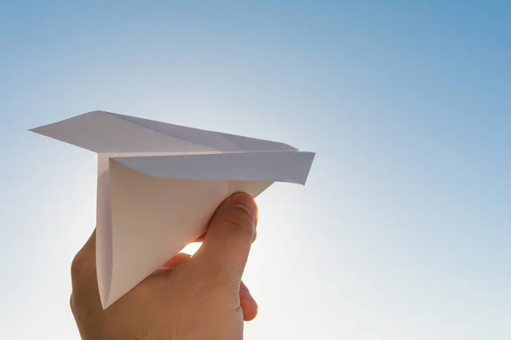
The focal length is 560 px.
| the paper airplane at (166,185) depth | 429mm. |
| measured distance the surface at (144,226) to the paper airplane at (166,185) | 36mm. |
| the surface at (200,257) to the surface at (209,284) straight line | 23mm. |
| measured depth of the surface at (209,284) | 450mm. |
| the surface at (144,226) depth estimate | 418mm. |
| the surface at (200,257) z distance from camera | 456mm. |
